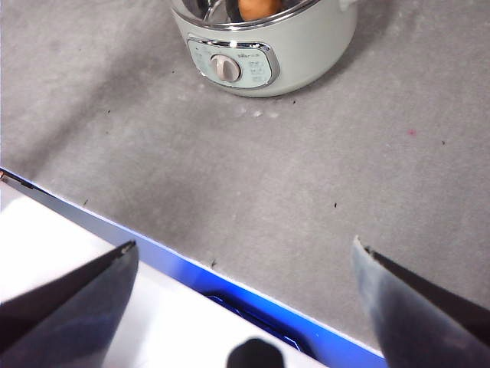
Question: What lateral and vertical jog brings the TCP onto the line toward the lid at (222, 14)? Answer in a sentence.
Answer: To center the lid at (222, 14) on the tool axis, the gripper moves 40 mm left and 116 mm up.

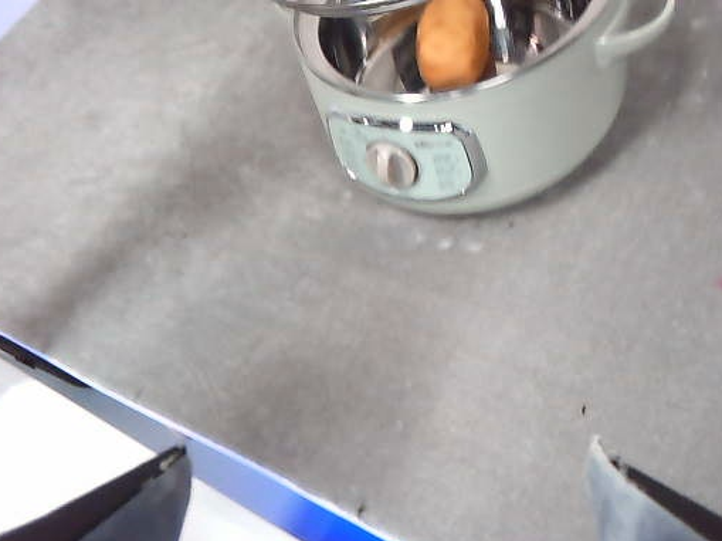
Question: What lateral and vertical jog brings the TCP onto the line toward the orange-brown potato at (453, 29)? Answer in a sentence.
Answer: To center the orange-brown potato at (453, 29) on the tool axis, the gripper moves 41 mm right and 115 mm up.

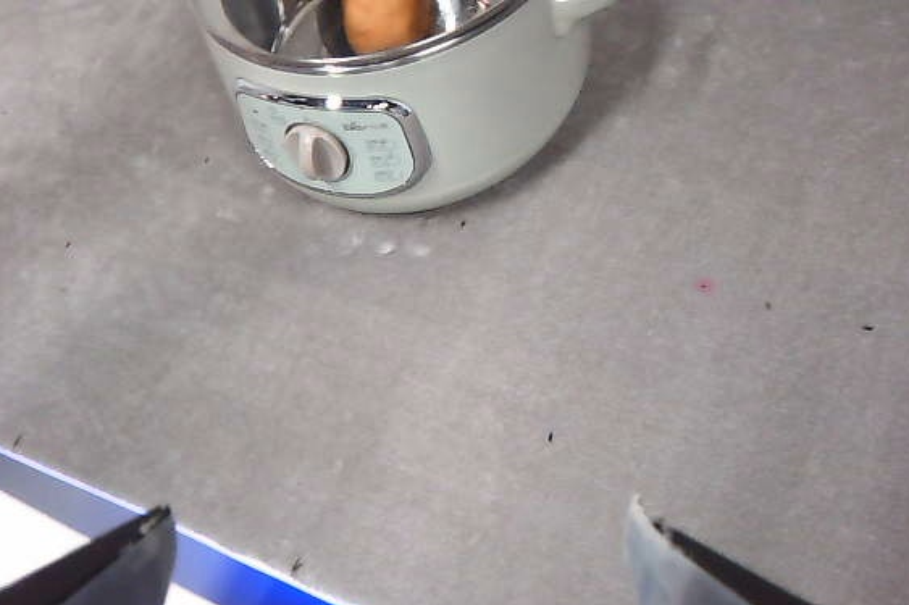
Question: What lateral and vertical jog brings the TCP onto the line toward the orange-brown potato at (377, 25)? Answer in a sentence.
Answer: To center the orange-brown potato at (377, 25) on the tool axis, the gripper moves 22 mm left and 117 mm up.

